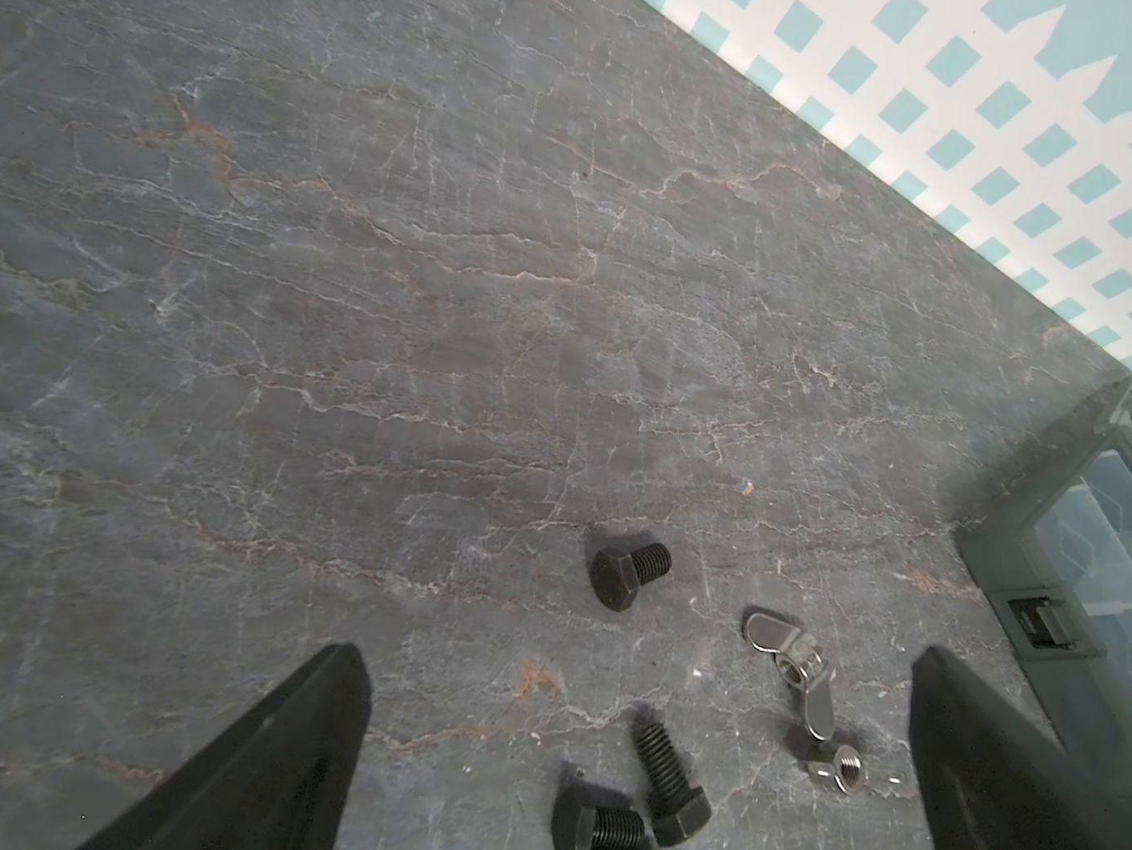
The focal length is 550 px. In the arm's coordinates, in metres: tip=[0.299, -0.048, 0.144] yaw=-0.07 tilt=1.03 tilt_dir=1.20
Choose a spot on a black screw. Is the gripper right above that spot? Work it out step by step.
Black screw: pixel (623, 570)
Spot straight below the gripper: (457, 686)
Offset right in the picture ≈ 0.056 m
Offset up in the picture ≈ 0.038 m
Picture right, in the arm's axes = (cos(yaw), sin(yaw)) = (cos(-0.07), sin(-0.07)) = (0.998, -0.070)
Picture up, in the arm's axes = (-sin(yaw), cos(yaw)) = (0.070, 0.998)
Move = offset right * picture right + offset up * picture up = 0.056 * (0.998, -0.070) + 0.038 * (0.070, 0.998) = (0.059, 0.034) m
Goal = tip + move = (0.299, -0.048) + (0.059, 0.034) = (0.358, -0.014) m
Length of the move = sqrt(0.059^2 + 0.034^2) = 0.068 m
Lined up (within 0.02 m)? 0.068 >= 0.02, so no
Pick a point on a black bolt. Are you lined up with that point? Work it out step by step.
Black bolt: pixel (585, 829)
Spot straight below the gripper: (457, 686)
Offset right in the picture ≈ 0.045 m
Offset up in the picture ≈ -0.041 m
Picture right, in the arm's axes = (cos(yaw), sin(yaw)) = (cos(-0.07), sin(-0.07)) = (0.998, -0.070)
Picture up, in the arm's axes = (-sin(yaw), cos(yaw)) = (0.070, 0.998)
Move = offset right * picture right + offset up * picture up = 0.045 * (0.998, -0.070) + (-0.041) * (0.070, 0.998) = (0.042, -0.044) m
Goal = tip + move = (0.299, -0.048) + (0.042, -0.044) = (0.341, -0.092) m
Length of the move = sqrt(0.042^2 + (-0.044)^2) = 0.061 m
Lined up (within 0.02 m)? 0.061 >= 0.02, so no
